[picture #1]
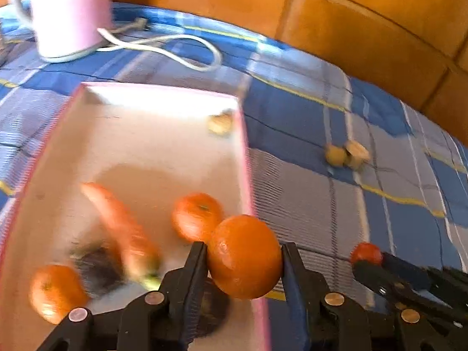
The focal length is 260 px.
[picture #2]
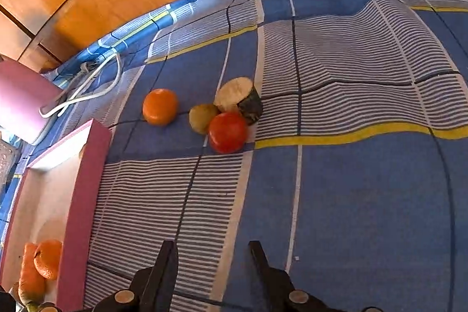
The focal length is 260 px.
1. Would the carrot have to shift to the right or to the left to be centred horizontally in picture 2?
Right.
